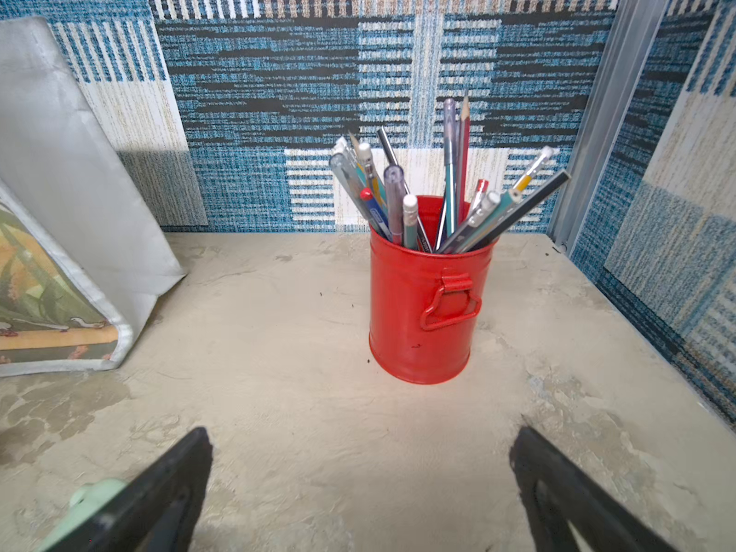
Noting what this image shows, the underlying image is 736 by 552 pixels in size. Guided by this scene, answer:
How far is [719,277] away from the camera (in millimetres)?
280

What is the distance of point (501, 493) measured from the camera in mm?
188

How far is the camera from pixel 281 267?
0.39 meters

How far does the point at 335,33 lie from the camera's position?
378 mm

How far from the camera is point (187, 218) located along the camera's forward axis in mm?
498

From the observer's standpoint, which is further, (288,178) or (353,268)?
(288,178)

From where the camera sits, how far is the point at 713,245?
28.5 cm

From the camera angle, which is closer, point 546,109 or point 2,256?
point 2,256

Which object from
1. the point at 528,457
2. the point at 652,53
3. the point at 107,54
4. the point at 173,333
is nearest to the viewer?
the point at 528,457

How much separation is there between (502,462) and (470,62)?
16.16 inches

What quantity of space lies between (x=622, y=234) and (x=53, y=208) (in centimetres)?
58.6

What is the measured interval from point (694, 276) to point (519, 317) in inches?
6.53

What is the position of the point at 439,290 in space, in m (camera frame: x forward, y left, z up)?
(0.194, -0.045, -0.008)

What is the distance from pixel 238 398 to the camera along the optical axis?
241mm

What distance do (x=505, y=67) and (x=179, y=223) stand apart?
1.710 feet

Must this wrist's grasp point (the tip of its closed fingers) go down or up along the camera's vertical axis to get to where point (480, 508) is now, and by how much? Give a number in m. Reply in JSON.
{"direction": "down", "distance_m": 0.076}

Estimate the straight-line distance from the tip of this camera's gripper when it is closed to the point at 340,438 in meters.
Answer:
0.13

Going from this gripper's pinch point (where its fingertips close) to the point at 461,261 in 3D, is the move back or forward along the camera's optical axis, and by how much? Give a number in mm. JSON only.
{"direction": "forward", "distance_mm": 94}

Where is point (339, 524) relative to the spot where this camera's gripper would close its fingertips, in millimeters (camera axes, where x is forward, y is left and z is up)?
(81, 15, -81)

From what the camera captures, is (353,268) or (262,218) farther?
(262,218)

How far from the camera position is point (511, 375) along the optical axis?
25.7 cm

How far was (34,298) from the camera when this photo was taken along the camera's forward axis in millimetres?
233

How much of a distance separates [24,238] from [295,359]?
0.21 m

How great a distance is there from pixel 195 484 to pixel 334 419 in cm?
14.8

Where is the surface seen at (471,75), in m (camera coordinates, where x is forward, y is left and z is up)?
(0.397, -0.132, 0.240)

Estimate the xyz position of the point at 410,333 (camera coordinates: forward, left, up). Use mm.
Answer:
(225, -31, -39)

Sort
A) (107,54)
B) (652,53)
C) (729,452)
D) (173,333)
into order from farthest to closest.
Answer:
(107,54) → (652,53) → (173,333) → (729,452)
